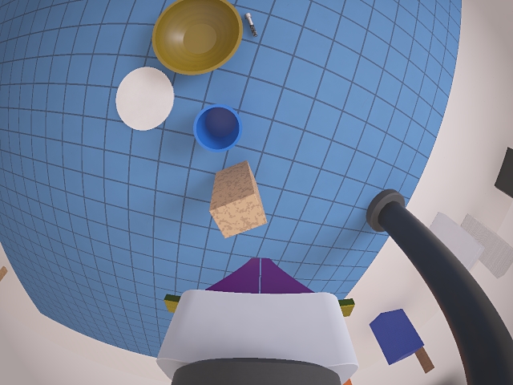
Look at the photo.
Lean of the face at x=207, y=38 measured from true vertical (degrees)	90
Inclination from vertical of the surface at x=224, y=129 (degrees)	90
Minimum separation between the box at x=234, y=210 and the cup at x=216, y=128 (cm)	4
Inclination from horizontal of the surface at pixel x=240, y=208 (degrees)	0
